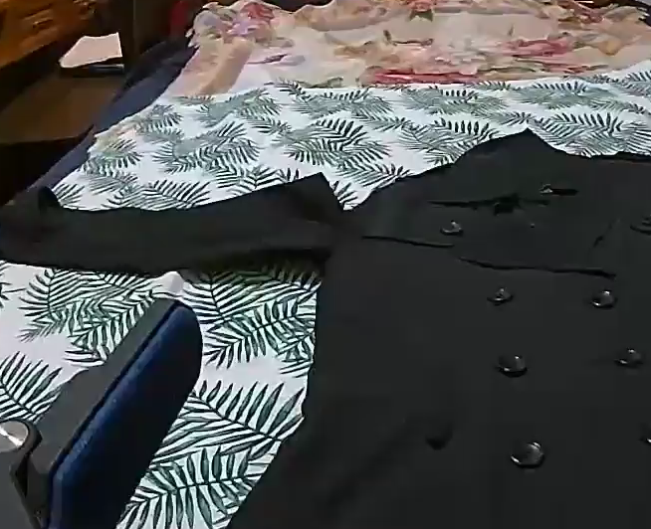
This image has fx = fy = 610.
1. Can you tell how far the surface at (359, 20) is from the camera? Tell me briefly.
The camera is separated from the surface at (359, 20) by 147 cm.
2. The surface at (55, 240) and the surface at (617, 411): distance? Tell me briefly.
The estimated distance from the surface at (617, 411) to the surface at (55, 240) is 58 cm.
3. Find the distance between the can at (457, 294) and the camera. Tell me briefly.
I don't see a can.
